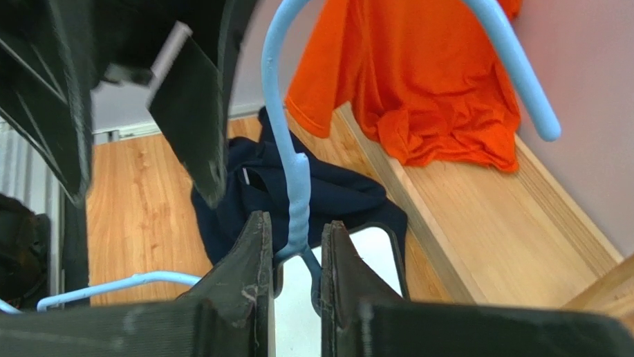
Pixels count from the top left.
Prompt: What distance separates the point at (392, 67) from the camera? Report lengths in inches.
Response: 25.7

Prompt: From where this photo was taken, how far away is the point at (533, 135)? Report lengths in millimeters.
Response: 738

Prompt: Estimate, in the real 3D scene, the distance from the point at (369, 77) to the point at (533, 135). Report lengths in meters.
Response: 0.311

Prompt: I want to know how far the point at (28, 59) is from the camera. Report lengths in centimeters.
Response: 16.3

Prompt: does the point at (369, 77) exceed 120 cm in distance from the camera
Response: No

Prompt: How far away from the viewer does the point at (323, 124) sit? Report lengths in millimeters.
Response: 570

